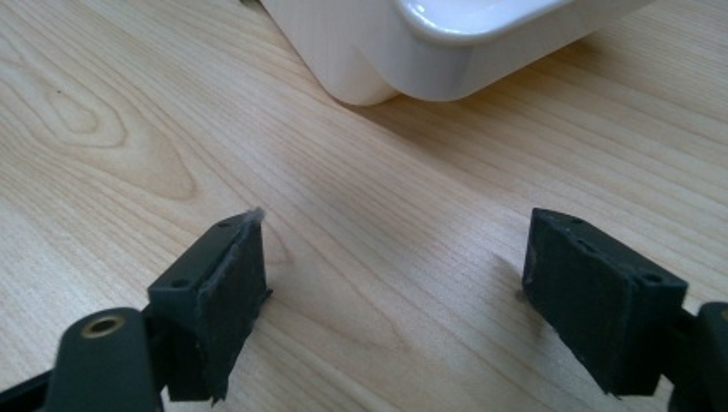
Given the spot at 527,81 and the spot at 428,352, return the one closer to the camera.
The spot at 428,352 is closer to the camera.
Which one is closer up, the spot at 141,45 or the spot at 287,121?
The spot at 287,121 is in front.
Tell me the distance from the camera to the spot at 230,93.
14.4 cm.
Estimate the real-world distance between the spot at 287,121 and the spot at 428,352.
Around 9.2 cm, point to point.
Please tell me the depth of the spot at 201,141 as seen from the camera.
The depth is 13.2 cm.
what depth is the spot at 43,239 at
Roughly 11.3 cm.
